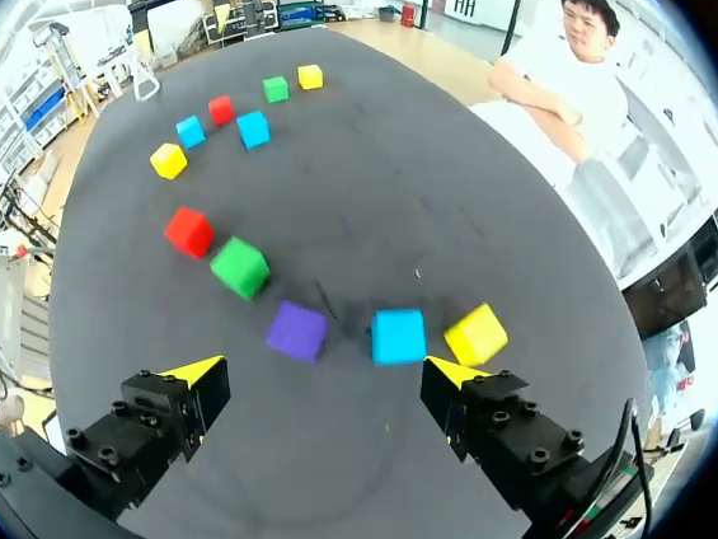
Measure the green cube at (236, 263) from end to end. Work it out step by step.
Real span ≈ 4.0 cm
Edges: (221, 251), (262, 284)
Span in pixels = √((262 - 221)² + (284 - 251)²) = 53 px
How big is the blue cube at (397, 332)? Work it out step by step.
Real span ≈ 3.3 cm
Edges: (396, 310), (400, 363)
Span in pixels = √((400 - 396)² + (363 - 310)²) = 53 px
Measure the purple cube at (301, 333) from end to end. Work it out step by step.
Real span ≈ 3.2 cm
Edges: (274, 323), (322, 341)
Span in pixels = √((322 - 274)² + (341 - 323)²) = 51 px
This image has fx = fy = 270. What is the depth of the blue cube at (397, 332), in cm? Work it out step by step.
Depth = focal length · real span / span in pixels = 270 · 3.3 / 53 = 16.8 cm
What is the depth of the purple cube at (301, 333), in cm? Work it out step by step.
Depth = focal length · real span / span in pixels = 270 · 3.2 / 51 = 16.9 cm
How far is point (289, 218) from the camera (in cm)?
23.9
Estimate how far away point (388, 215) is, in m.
0.24
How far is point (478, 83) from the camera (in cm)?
191.6
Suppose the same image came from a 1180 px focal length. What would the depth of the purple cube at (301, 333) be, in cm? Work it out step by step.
Depth = focal length · real span / span in pixels = 1180 · 3.2 / 51 = 74.0 cm
